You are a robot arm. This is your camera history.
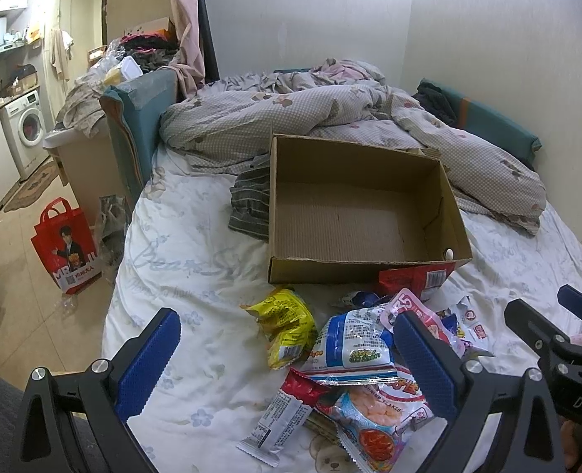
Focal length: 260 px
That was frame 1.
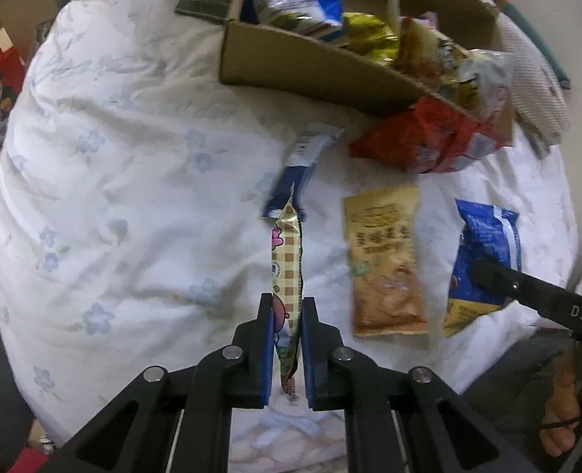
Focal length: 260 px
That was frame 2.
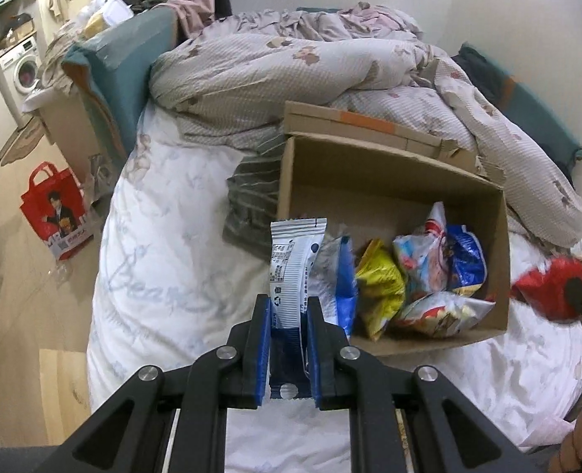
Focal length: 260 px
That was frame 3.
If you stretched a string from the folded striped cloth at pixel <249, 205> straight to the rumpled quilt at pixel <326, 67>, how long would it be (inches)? 10.9in
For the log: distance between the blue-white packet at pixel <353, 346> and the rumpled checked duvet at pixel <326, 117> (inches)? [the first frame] 21.9in
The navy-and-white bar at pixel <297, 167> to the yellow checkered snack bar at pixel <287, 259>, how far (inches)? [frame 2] 3.3in
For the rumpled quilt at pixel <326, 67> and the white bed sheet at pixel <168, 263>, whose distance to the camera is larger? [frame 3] the rumpled quilt
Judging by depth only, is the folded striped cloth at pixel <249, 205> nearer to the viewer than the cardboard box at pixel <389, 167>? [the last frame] no
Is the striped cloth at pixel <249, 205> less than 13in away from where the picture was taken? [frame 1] no
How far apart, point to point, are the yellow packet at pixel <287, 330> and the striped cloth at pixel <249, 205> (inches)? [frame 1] 9.2in
